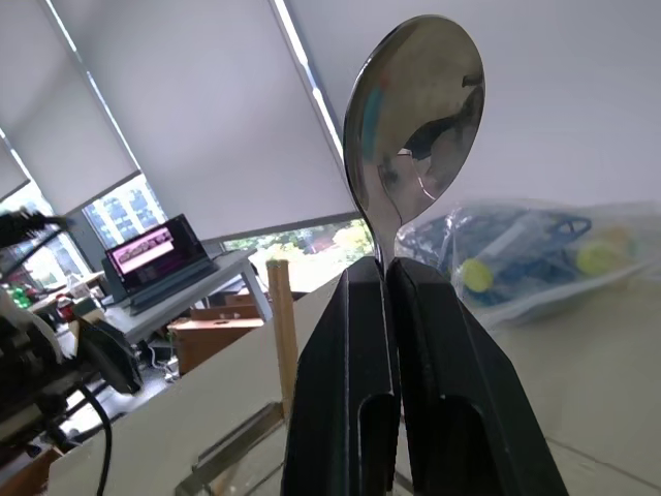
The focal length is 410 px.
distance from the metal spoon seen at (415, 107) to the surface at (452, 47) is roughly 1.8 cm
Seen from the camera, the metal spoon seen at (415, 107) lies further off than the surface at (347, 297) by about 2.8 cm.
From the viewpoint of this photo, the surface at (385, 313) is 7.2 cm away.
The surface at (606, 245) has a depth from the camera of 44.8 cm.
